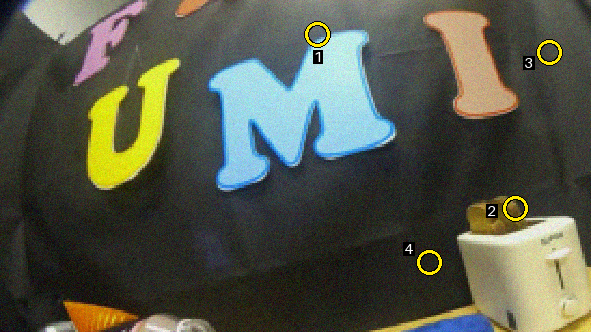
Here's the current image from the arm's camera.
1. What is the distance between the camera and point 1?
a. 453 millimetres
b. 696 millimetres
b
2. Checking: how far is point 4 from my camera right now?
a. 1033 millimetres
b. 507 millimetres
b
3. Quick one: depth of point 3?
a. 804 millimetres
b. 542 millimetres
b
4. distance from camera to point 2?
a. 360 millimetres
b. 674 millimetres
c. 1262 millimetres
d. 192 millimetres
a
